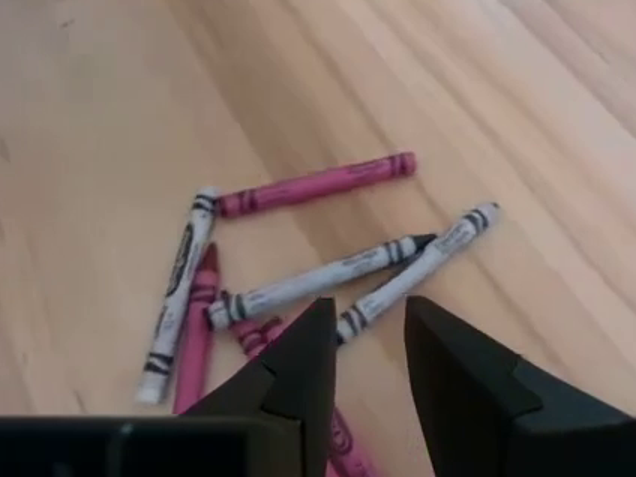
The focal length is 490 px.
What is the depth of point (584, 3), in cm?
24.0
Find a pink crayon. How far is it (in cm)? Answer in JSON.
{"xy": [308, 188], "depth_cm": 19.1}
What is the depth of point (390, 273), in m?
0.183
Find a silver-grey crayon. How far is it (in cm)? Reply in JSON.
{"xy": [240, 308], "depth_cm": 16.3}
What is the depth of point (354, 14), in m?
0.235
